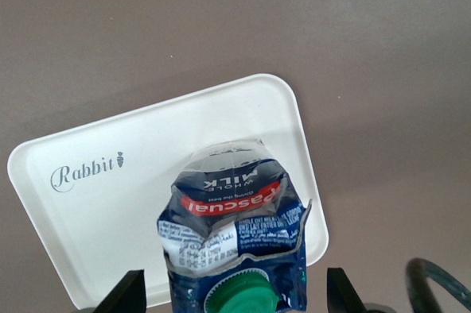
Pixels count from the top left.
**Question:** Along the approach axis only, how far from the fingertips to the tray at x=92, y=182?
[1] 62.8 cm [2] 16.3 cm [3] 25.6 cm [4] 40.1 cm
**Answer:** 2

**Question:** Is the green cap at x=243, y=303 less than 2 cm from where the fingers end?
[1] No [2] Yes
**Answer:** 1

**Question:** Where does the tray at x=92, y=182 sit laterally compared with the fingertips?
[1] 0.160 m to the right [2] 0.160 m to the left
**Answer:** 2

